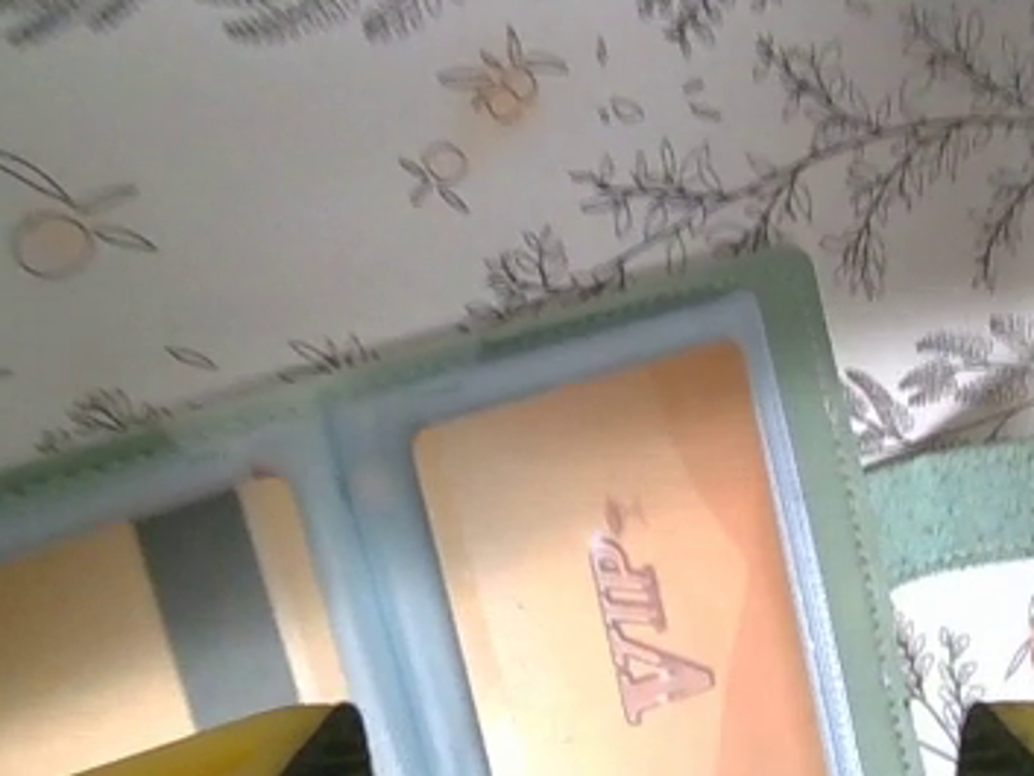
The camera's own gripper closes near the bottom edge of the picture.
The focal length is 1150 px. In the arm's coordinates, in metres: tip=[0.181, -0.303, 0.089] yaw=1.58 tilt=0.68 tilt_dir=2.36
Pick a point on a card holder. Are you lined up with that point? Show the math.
Card holder: at (317, 490)
Where the gripper would land if lowered straight down: (410, 604)
Gap right in the picture ≈ -0.012 m
Gap up in the picture ≈ 0.016 m
Picture right, in the arm's axes = (cos(yaw), sin(yaw)) = (cos(1.58), sin(1.58)) = (-0.009, 1.000)
Picture up, in the arm's axes = (-sin(yaw), cos(yaw)) = (-1.000, -0.009)
Move = gap right · picture right + gap up · picture up = -0.012 · (-0.009, 1.000) + 0.016 · (-1.000, -0.009) = (-0.016, -0.012) m
Target = tip + move = (0.181, -0.303) + (-0.016, -0.012) = (0.165, -0.315) m
Length of the move = √((-0.016)² + (-0.012)²) = 0.02000 m
Lined up (within 0.02 m)? 0.02000 ≥ 0.02, so no
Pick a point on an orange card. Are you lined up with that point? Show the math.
Orange card: at (604, 510)
Where the gripper would land if lowered straight down: (410, 604)
Gap right in the picture ≈ 0.028 m
Gap up in the picture ≈ 0.011 m
Picture right, in the arm's axes = (cos(yaw), sin(yaw)) = (cos(1.58), sin(1.58)) = (-0.009, 1.000)
Picture up, in the arm's axes = (-sin(yaw), cos(yaw)) = (-1.000, -0.009)
Move = gap right · picture right + gap up · picture up = 0.028 · (-0.009, 1.000) + 0.011 · (-1.000, -0.009) = (-0.011, 0.028) m
Target = tip + move = (0.181, -0.303) + (-0.011, 0.028) = (0.170, -0.275) m
Length of the move = √((-0.011)² + 0.028²) = 0.030 m
Lined up (within 0.02 m)? 0.030 ≥ 0.02, so no
